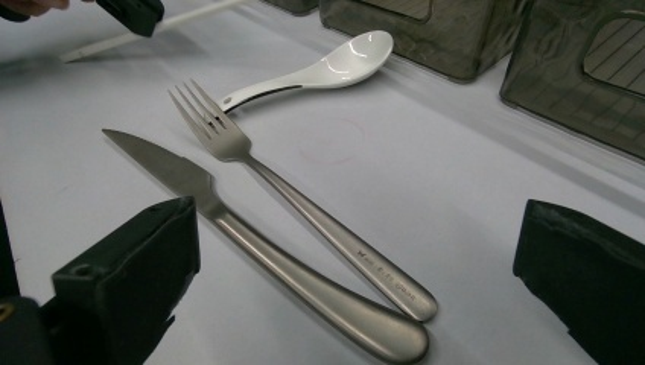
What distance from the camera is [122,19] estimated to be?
0.242m

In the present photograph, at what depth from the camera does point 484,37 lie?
7.57 inches

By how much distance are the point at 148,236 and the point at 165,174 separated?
13.7 cm

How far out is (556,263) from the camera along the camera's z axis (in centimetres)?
7.5

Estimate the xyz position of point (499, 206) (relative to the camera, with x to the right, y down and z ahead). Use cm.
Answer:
(8.1, 1.1, 15.0)

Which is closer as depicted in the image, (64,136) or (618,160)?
(618,160)

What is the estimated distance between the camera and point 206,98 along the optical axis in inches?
9.06

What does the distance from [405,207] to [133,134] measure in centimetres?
18.7

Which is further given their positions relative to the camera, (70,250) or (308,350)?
(70,250)

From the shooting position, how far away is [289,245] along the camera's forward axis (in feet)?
0.503

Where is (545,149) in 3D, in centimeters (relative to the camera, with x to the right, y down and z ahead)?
(11.3, -1.6, 16.6)

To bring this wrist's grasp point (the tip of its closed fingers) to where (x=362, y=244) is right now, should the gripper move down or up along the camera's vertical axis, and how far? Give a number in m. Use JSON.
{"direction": "down", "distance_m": 0.021}

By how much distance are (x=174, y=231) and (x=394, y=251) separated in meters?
0.098

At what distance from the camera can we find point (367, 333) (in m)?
0.123

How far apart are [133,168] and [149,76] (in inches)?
4.19

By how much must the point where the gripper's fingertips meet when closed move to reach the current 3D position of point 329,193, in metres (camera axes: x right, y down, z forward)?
(-0.005, -0.001, 0.056)

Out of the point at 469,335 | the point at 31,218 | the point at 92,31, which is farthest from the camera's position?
the point at 92,31

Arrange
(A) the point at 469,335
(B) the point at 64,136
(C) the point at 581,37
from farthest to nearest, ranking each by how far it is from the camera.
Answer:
(B) the point at 64,136, (C) the point at 581,37, (A) the point at 469,335

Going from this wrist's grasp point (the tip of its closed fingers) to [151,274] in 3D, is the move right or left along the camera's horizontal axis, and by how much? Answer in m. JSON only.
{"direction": "left", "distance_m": 0.043}

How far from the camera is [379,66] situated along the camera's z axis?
21.6 cm

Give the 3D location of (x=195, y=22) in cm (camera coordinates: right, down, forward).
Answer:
(-12.6, -16.0, 32.8)

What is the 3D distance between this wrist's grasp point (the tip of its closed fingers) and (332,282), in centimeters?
4.4

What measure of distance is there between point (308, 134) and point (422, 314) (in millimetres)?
118

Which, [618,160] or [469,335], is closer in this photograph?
[469,335]

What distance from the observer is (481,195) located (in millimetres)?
155

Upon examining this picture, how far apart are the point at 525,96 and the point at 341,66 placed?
4.50 inches

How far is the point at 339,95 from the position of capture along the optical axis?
21.9cm
